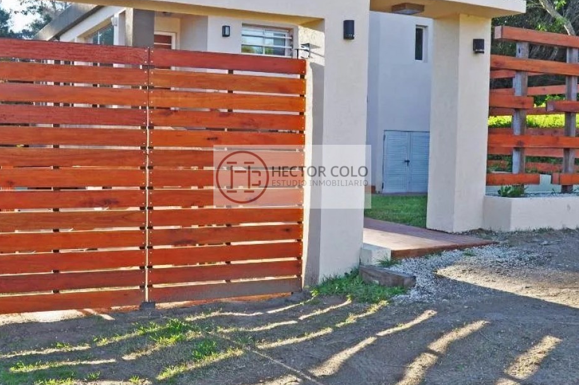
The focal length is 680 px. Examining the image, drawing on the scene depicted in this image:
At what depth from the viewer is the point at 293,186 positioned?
6.94m

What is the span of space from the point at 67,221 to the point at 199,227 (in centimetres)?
120

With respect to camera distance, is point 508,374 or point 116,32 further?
point 116,32

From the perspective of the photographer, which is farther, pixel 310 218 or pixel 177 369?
pixel 310 218

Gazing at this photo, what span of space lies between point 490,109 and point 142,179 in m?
5.42

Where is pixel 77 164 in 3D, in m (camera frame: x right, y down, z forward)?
(-1.84, -0.25, 5.88)

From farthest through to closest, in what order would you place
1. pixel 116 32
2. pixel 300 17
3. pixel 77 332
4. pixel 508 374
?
pixel 116 32 → pixel 300 17 → pixel 77 332 → pixel 508 374

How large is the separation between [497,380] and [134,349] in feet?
8.68

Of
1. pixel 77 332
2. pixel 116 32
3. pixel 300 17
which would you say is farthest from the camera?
pixel 116 32

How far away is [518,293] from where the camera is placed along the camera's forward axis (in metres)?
6.31

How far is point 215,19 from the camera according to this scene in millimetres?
12534

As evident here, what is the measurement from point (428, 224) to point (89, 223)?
191 inches

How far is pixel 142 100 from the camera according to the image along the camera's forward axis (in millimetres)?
6073

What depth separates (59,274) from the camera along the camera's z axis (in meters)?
5.86

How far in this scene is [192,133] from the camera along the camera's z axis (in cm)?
634

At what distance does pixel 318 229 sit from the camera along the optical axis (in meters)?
6.87

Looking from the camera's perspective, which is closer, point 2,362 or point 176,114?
point 2,362

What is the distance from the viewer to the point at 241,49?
1321 centimetres

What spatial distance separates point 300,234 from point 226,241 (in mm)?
843

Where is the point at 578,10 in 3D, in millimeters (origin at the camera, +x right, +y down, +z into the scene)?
(8073, -5079, 18821)

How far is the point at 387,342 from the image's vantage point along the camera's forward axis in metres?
5.22

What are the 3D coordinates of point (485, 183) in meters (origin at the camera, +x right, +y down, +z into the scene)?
(2.56, -0.12, 8.89)

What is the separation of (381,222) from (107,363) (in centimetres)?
584
